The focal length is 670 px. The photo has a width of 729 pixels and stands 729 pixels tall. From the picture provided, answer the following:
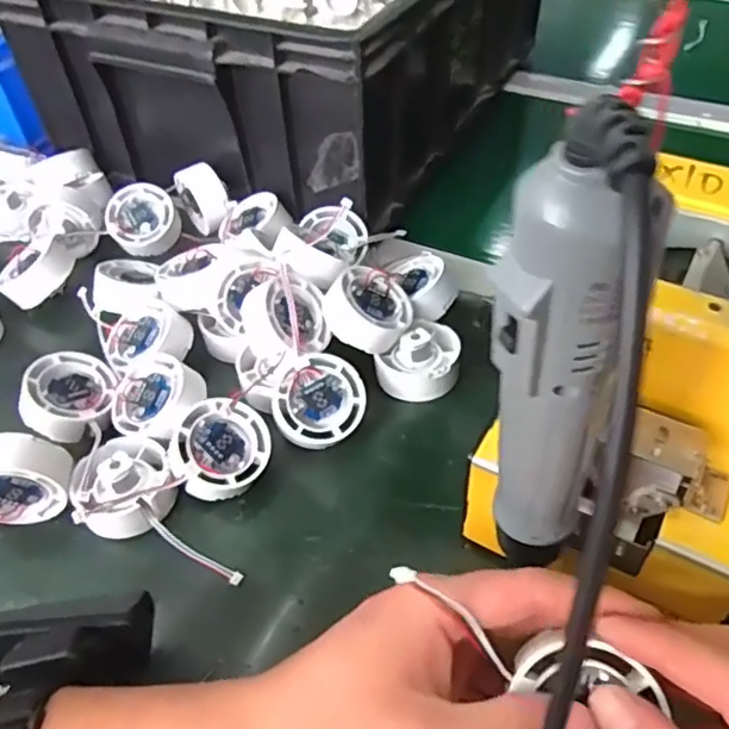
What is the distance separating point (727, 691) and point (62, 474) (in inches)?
12.89

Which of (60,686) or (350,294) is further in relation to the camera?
(350,294)

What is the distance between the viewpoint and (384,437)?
41.3cm

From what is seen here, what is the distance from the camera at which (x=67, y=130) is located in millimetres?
594

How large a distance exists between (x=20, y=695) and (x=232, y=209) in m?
0.38

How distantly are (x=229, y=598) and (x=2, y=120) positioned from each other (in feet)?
1.69

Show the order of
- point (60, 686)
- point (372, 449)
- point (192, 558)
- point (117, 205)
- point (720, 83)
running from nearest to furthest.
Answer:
point (60, 686), point (192, 558), point (372, 449), point (117, 205), point (720, 83)

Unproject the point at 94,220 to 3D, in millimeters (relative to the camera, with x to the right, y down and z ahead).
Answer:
(-219, -116, 542)

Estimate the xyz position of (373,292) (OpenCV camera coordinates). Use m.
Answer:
(0.006, -0.046, 0.429)

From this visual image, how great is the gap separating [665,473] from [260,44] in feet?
1.24

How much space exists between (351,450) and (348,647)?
18.3cm

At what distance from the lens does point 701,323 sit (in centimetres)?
26.5

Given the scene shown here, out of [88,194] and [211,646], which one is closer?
[211,646]

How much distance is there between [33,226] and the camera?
0.53 meters

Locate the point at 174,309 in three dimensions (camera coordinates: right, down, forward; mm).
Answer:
(-128, -37, 452)

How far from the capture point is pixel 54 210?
0.53 meters

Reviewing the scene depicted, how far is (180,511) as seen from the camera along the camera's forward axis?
39.0 cm

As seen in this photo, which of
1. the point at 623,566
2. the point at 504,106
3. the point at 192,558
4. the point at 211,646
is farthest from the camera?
the point at 504,106

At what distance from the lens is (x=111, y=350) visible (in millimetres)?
441

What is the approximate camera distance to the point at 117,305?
18.43 inches

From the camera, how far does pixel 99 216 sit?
54.9 cm

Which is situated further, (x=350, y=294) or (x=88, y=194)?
(x=88, y=194)

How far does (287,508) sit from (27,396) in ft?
0.56
